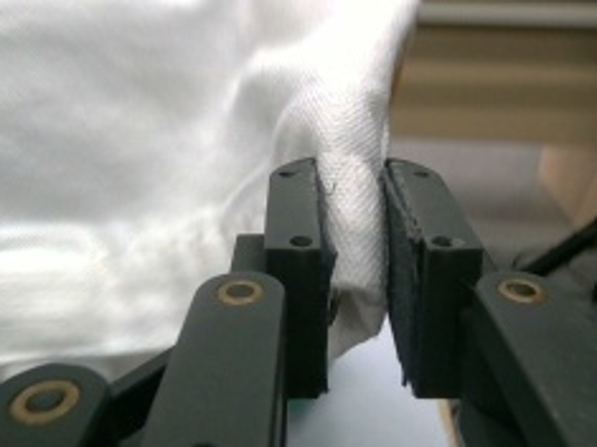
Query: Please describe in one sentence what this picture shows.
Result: A dark two-fingered gripper holds the edge of a white piece of fabric between its jaws, with a blurred brownish background to the right.
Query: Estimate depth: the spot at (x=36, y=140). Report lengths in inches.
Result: About 7.6 inches.
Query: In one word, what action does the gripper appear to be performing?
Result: Grasping
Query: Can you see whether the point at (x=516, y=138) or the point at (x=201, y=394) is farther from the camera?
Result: The more distant is the point at (x=516, y=138).
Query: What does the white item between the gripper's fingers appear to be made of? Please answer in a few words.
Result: Woven fabric
